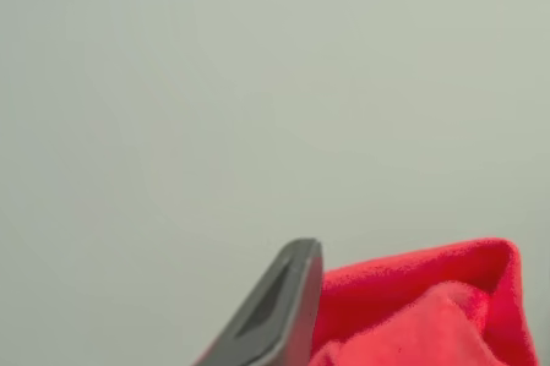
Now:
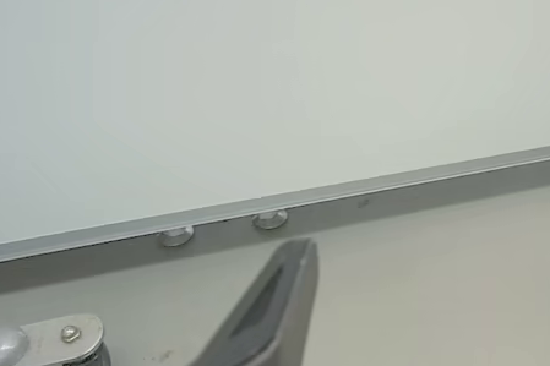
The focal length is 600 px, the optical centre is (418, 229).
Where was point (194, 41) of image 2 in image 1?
out of view
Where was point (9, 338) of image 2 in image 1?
out of view
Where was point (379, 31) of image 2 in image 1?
out of view
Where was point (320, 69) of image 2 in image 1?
out of view
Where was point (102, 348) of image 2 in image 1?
out of view
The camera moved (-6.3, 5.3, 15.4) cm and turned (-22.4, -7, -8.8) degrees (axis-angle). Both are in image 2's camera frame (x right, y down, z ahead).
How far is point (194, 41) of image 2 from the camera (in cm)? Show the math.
In image 1: out of view, so can't triangulate
Estimated depth: about 46.5 cm
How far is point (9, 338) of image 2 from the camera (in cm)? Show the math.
In image 1: out of view, so can't triangulate
Estimated depth: about 44.8 cm
